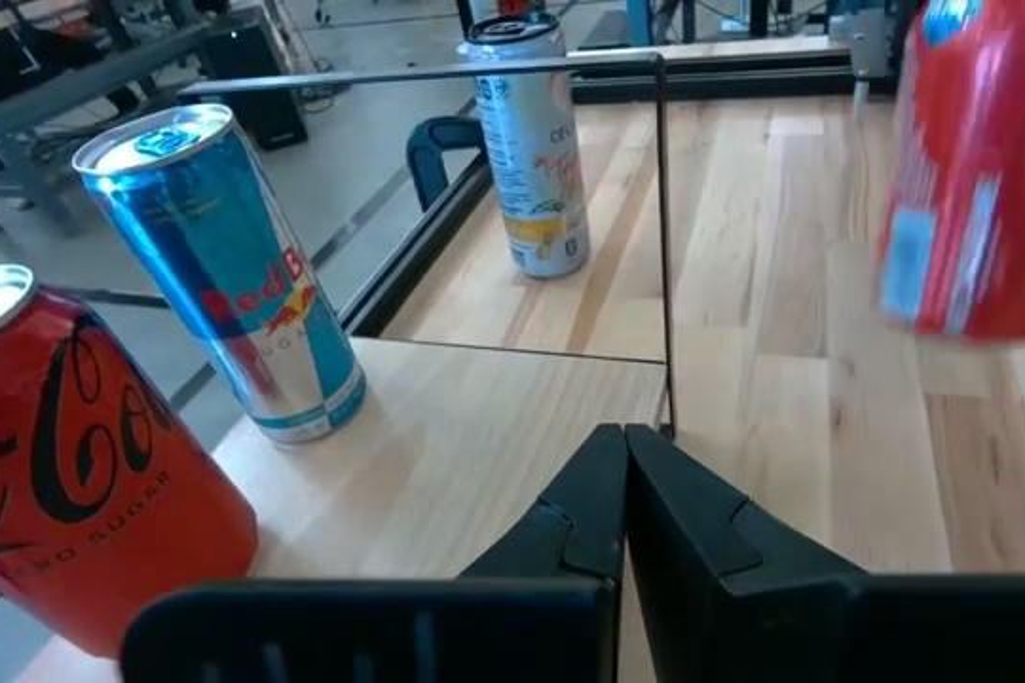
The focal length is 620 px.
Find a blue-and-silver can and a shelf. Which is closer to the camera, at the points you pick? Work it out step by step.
Blue-and-silver can: pixel (224, 276), depth: about 22.1 cm
Shelf: pixel (509, 410), depth: about 27.7 cm
Compare the depths: 22.1 < 27.7
Closer to the camera: blue-and-silver can
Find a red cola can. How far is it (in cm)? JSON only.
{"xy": [63, 482], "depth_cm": 16.2}
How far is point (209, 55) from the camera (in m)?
3.101
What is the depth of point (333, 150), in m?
3.164
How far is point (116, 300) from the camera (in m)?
2.252
